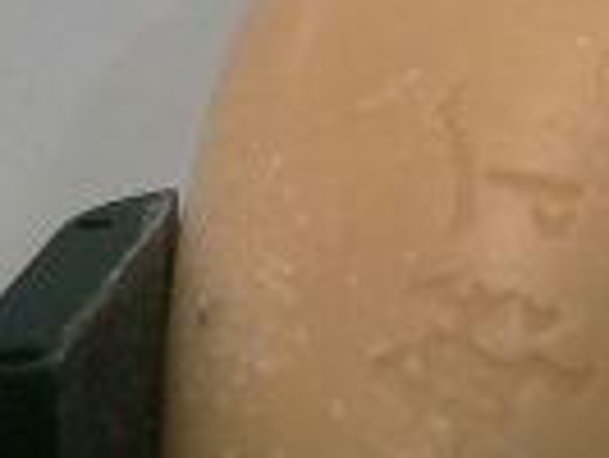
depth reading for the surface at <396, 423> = 75 millimetres
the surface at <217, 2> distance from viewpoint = 134 millimetres
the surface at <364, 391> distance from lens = 77 millimetres
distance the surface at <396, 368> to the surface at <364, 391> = 3 millimetres
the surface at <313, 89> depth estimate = 90 millimetres
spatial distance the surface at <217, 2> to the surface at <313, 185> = 57 millimetres
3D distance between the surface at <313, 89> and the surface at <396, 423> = 32 millimetres
